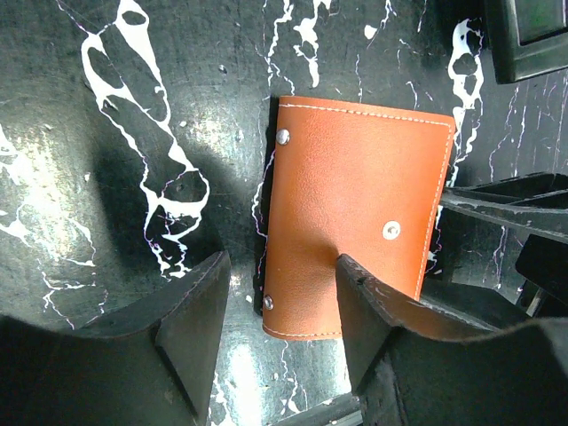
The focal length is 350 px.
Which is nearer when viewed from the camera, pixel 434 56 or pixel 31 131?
pixel 31 131

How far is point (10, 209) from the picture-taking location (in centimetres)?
11.7

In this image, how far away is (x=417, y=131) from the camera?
0.480 feet

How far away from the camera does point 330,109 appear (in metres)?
0.134

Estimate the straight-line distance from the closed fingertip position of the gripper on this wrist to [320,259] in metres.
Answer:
0.017

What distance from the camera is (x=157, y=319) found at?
0.077m

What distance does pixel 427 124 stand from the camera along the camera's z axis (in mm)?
147

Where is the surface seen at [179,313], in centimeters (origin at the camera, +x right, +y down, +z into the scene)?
(-2.5, 2.3, 8.2)

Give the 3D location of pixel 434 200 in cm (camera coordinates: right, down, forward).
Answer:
(6.9, -0.8, 16.1)

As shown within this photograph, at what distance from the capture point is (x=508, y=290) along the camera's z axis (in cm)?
24.7

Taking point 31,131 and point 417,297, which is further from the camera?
point 417,297

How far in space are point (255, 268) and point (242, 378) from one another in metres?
0.060

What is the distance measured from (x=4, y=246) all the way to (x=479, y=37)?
0.761 feet

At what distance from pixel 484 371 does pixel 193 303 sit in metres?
0.071

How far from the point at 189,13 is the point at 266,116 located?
46mm

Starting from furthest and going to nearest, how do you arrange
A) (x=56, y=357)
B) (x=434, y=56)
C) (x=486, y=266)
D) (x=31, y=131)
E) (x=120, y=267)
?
(x=486, y=266)
(x=434, y=56)
(x=120, y=267)
(x=31, y=131)
(x=56, y=357)

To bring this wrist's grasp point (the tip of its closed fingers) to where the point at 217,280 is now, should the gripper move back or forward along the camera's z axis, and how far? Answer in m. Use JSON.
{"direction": "back", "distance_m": 0.024}

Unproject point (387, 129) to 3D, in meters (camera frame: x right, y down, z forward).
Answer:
(0.042, -0.036, 0.142)

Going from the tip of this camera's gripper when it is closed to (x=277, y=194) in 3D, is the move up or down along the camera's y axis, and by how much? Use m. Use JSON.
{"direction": "up", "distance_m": 0.028}

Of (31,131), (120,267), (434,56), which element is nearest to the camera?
(31,131)

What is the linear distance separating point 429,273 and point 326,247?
3.70 inches

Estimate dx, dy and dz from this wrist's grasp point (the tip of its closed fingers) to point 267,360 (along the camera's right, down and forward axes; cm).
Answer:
(-0.7, 5.5, 2.8)

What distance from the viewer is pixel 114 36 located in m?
0.116

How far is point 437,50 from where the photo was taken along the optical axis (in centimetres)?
17.0

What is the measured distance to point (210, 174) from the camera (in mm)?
141

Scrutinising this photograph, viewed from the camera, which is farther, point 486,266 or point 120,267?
point 486,266
